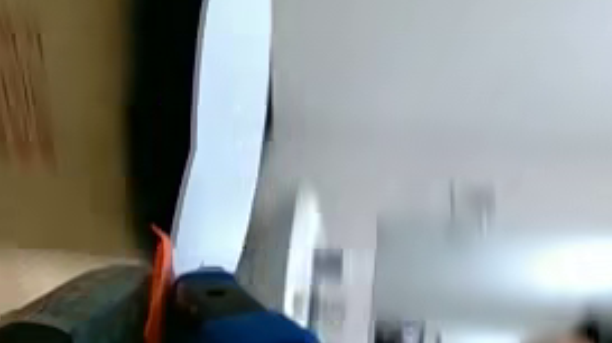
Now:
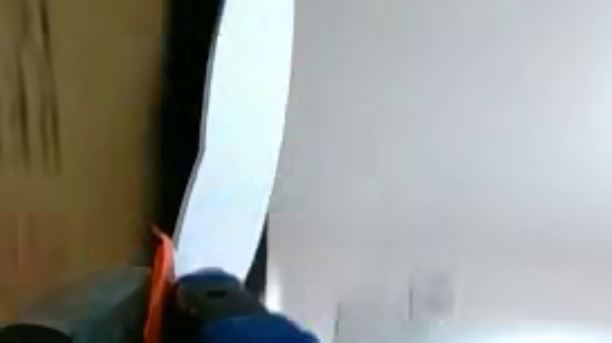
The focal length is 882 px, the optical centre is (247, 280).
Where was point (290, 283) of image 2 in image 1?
[325, 199]
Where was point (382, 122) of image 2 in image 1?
[415, 28]
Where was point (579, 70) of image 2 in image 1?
out of view
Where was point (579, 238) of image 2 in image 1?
out of view
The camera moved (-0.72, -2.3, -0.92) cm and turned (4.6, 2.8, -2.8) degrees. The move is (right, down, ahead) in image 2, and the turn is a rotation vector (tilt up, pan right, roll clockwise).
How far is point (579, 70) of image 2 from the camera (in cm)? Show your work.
In image 1: out of view, so can't triangulate
Estimated depth: about 162.5 cm
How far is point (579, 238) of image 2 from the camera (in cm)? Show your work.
In image 1: out of view, so can't triangulate
Estimated depth: about 229.4 cm
